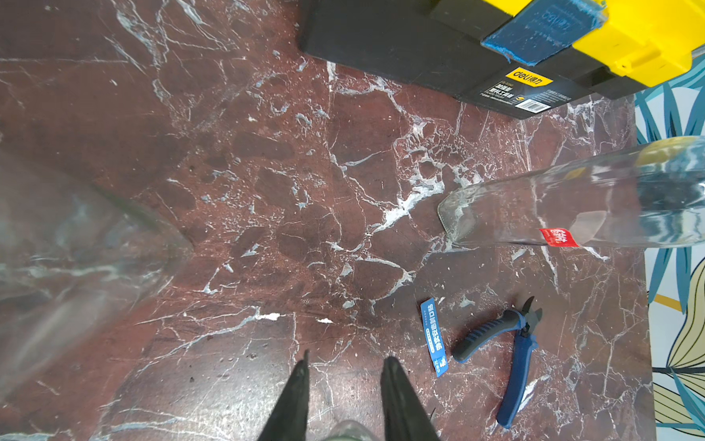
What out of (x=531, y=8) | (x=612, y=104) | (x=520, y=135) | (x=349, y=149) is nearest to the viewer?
(x=531, y=8)

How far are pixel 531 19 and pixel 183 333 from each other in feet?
1.131

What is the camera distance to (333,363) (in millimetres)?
258

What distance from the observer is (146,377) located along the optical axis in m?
0.198

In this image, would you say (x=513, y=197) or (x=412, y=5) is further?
(x=513, y=197)

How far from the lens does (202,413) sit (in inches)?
8.32

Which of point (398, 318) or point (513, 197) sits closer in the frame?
point (513, 197)

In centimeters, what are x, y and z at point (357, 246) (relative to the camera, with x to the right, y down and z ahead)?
(0.5, 2.5, 27.7)

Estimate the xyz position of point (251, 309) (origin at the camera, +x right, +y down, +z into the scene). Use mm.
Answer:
(-88, 73, 231)

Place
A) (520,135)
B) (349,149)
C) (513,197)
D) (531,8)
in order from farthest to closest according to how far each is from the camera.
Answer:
(520,135) > (349,149) > (513,197) > (531,8)

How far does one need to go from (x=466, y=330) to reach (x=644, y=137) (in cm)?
59.6

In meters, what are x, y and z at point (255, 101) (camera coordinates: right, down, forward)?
(-0.090, -0.102, 0.243)

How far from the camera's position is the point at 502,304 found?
0.357 m

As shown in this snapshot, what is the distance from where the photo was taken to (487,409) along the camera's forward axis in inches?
13.20

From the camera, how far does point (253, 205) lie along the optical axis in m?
0.237

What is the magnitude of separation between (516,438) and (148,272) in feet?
1.510

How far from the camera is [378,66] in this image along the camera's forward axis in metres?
0.275

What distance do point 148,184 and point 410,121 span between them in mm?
267

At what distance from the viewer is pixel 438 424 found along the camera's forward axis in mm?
304

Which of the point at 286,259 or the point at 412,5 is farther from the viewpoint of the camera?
the point at 286,259

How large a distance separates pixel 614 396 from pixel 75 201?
0.743 metres

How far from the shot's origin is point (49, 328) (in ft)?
0.582

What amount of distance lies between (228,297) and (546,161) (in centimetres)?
47.0
